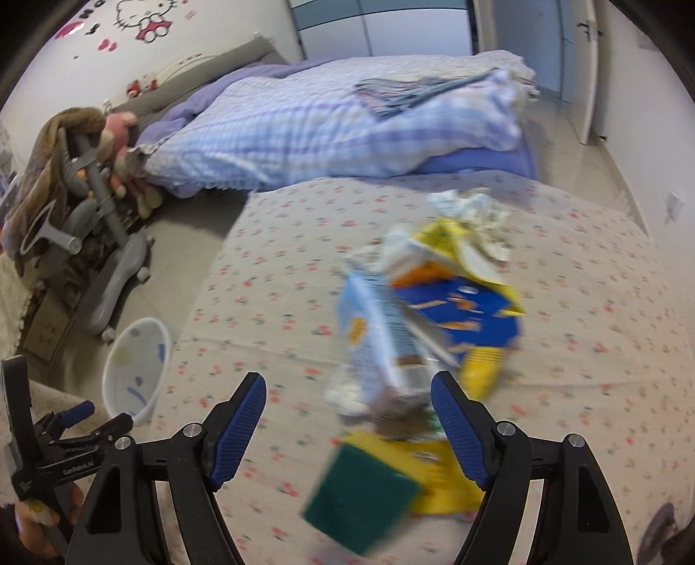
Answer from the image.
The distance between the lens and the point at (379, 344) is 18.5cm.
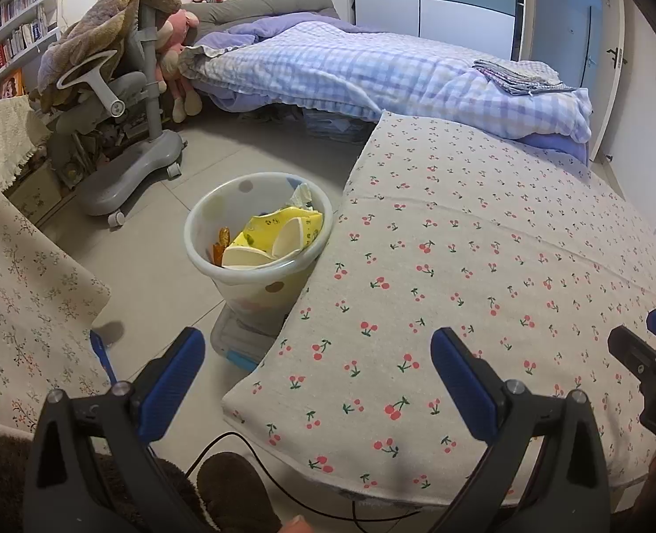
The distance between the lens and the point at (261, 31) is 99.6cm.
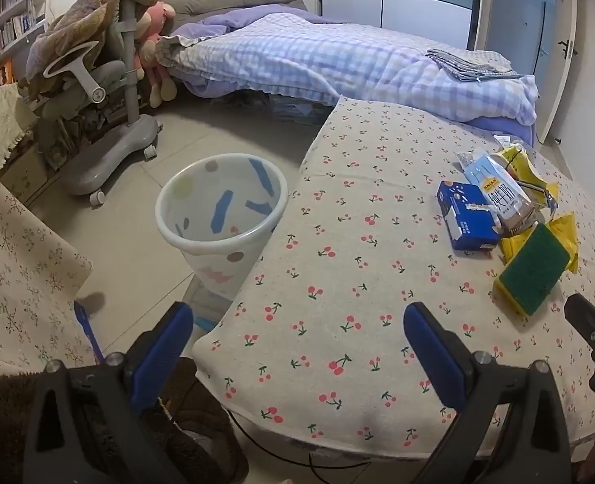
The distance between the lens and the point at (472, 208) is 24.3cm.
